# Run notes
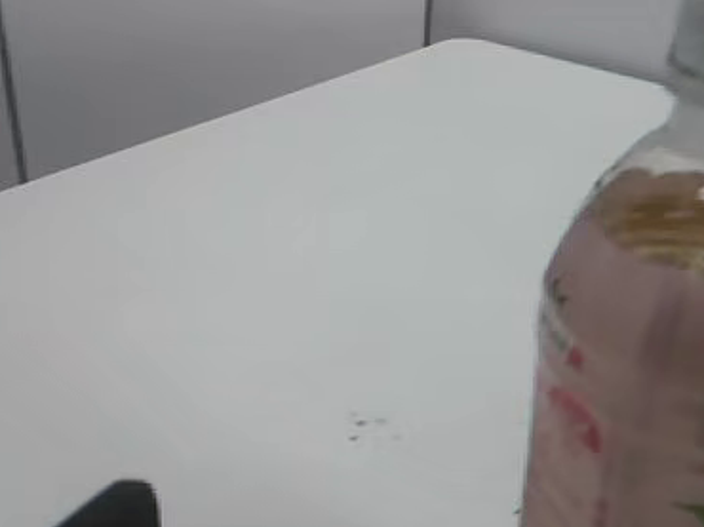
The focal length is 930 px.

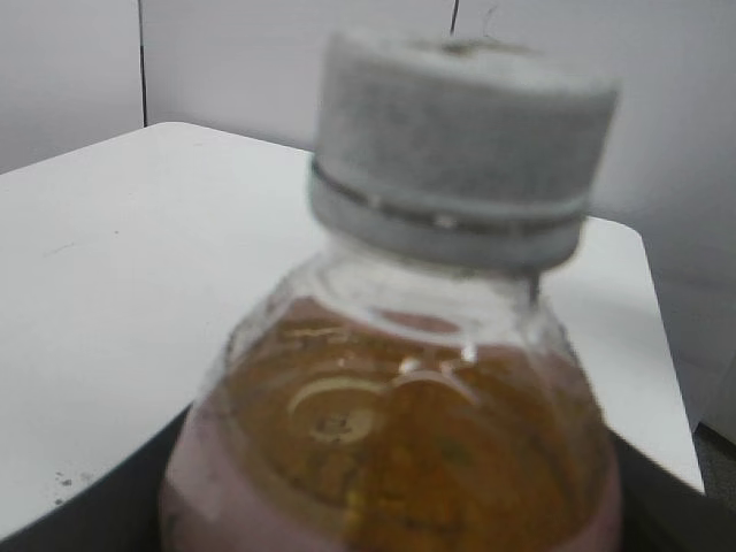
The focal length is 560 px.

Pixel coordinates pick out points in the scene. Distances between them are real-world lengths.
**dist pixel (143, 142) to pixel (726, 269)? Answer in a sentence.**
The segment joining pixel (143, 142) and pixel (726, 269) has a length of 25.5 inches.

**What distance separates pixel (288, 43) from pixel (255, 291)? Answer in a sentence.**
As the crow flies, pixel (288, 43) to pixel (255, 291) is 14.3 inches.

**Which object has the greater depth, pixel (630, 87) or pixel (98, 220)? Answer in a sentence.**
Measured from the camera, the farther of pixel (630, 87) and pixel (98, 220) is pixel (630, 87).

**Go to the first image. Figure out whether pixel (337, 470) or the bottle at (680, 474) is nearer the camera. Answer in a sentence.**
Of pixel (337, 470) and the bottle at (680, 474), the one nearer the lens is the bottle at (680, 474).

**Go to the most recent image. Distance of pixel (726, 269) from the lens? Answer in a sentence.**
The range from the camera to pixel (726, 269) is 23.6 inches.

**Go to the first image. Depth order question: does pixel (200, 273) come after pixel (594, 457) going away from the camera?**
Yes

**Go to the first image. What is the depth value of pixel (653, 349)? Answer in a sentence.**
The z-distance from the camera to pixel (653, 349) is 5.9 inches.

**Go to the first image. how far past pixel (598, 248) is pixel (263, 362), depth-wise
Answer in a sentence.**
Behind pixel (598, 248), at a greater camera distance, sits pixel (263, 362), by 9.1 inches.

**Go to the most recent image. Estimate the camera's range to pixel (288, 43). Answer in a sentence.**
Pixel (288, 43) has a depth from the camera of 25.6 inches.

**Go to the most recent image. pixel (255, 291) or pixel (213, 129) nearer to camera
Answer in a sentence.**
In the depth comparison of pixel (255, 291) and pixel (213, 129), the closer one is pixel (255, 291).

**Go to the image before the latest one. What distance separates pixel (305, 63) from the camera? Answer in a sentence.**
The z-distance from the camera to pixel (305, 63) is 33.3 inches.

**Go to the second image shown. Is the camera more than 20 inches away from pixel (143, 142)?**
Yes

